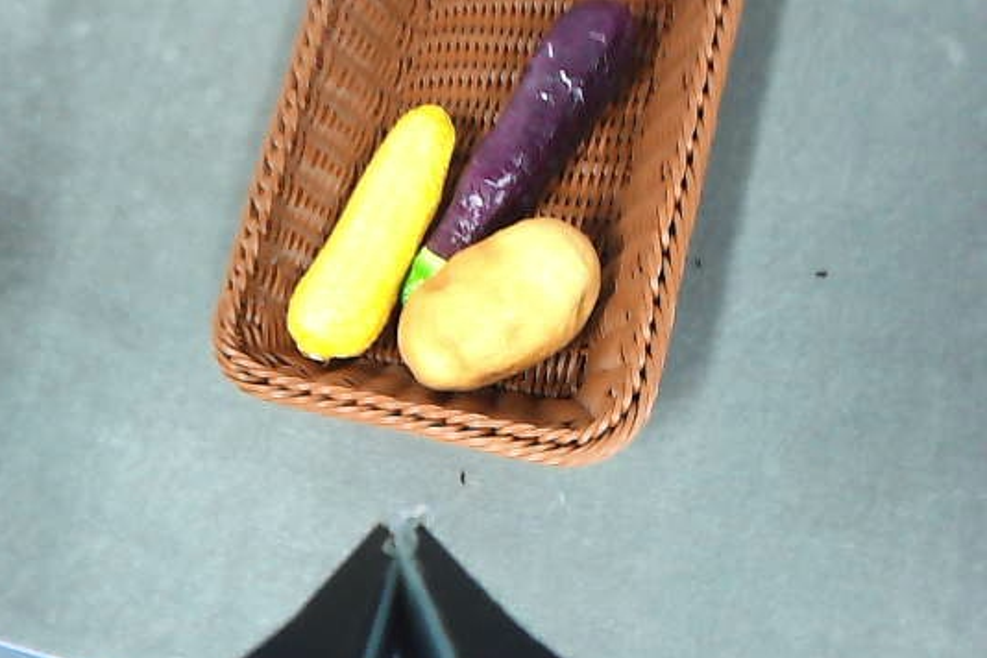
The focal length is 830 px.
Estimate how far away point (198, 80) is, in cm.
47.8
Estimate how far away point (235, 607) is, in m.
0.407
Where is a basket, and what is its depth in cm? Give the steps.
Location: (359, 383)
Edges: (271, 118), (695, 212)
Size in pixels = √((695 - 271)² + (212 - 118)²) = 434 px
Physical size ≈ 19.5 cm
Distance from the camera = focal length · physical size / size in pixels = 830 · 19.5 / 434 = 37.3 cm
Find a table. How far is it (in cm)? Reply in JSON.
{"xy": [26, 307], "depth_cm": 47.1}
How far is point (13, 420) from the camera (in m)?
0.456
